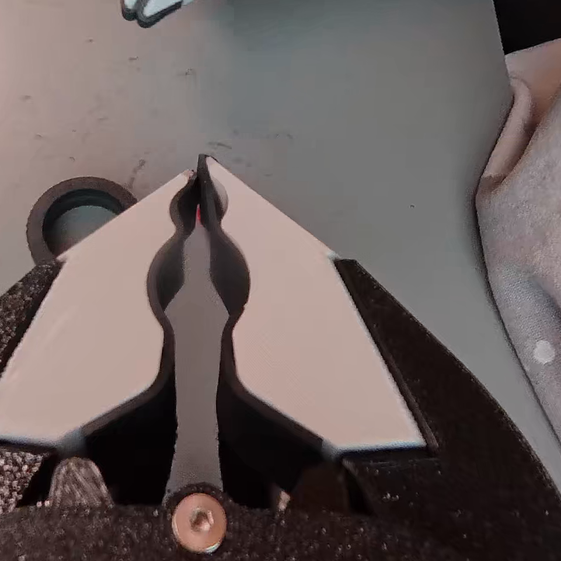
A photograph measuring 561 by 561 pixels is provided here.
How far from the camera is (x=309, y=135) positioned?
22.2 cm

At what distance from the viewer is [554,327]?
20.7 centimetres

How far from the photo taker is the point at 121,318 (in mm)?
80

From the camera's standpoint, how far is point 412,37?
26.8 cm

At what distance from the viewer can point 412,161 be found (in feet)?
0.779

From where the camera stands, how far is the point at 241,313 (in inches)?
3.38

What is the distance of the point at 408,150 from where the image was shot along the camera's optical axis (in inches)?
9.42

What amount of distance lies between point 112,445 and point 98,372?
0.011 metres

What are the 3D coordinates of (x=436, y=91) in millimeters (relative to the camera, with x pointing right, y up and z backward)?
(81, 103, -259)

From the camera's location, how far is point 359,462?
0.068 meters

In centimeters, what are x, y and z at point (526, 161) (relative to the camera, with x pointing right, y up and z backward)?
(10.4, 5.4, -22.2)

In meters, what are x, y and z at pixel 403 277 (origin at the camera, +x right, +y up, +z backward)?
(0.050, 0.003, -0.215)

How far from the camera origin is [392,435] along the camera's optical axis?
72 millimetres
